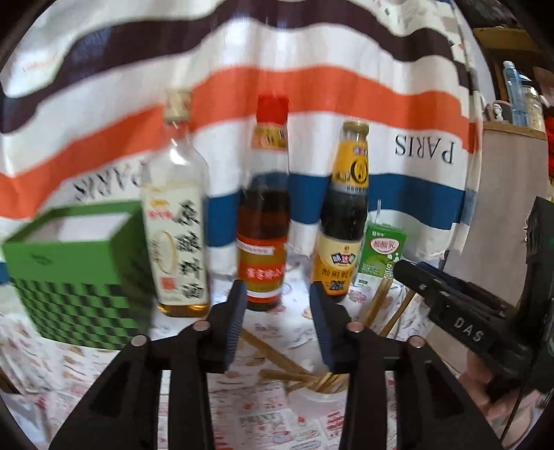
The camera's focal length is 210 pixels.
Prompt: between the spot at pixel (x=198, y=318) and the spot at pixel (x=322, y=296) which is further from camera
Response: I think the spot at pixel (x=198, y=318).

Prompt: From this vantage point, how far off is the spot at pixel (x=249, y=369) in centimeters?
Response: Somewhere near 25.3 cm.

Prompt: How far off is the spot at pixel (x=283, y=384) from whoever took this picture in centimeters?
Response: Somewhere near 28.4 cm.

Prompt: How far back from the lens is the spot at pixel (x=408, y=275) in centimeters?
Response: 14.9 cm, roughly.

Prompt: What distance separates the spot at pixel (x=249, y=369) from the spot at pixel (x=252, y=254) in centimeters?
Response: approx 17.1 cm

